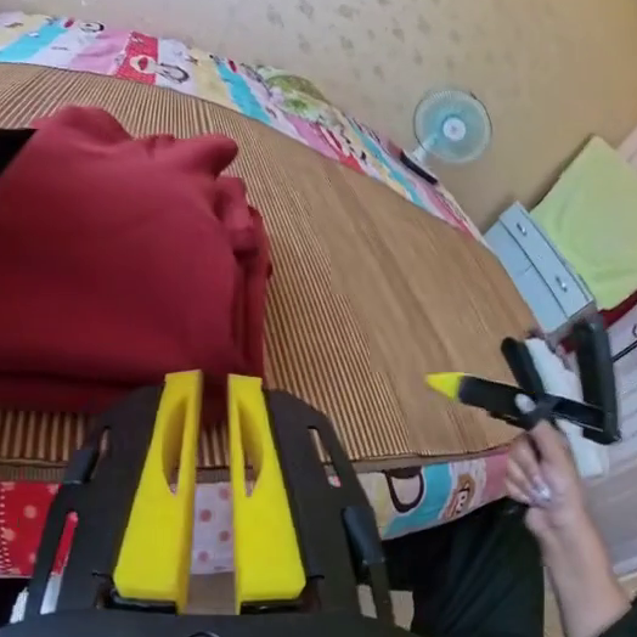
(1) Camera-wise, the point at (333, 257) or the point at (420, 193), which is closer?
Solution: point at (333, 257)
(2) what is distance of the point at (494, 548) to the camera
Answer in inches. Roughly is fine. Leave out the unit.
Solution: 18
(3) Find the depth of the point at (358, 309). Answer in inches. Roughly is fine. Leave out the unit.
Solution: 20
(4) distance camera the point at (347, 84)
Answer in inches. Roughly is fine. Leave out the unit.
Solution: 62
(5) What's the depth of the point at (78, 428) in this frame (inches)? Roughly is fine. Leave out the unit.
Solution: 7
(6) How far are the point at (420, 193) and the point at (358, 309) from each other (inches)? Roughly is fine. Leave out the unit.
Solution: 43
(7) What's the camera depth reading for the point at (172, 107) (inches)? Roughly is fine. Leave out the unit.
Solution: 25
(8) Estimate the real-world distance between the point at (347, 84) and the point at (333, 257). Answer in inches. Roughly is fine. Leave out the unit.
Solution: 59
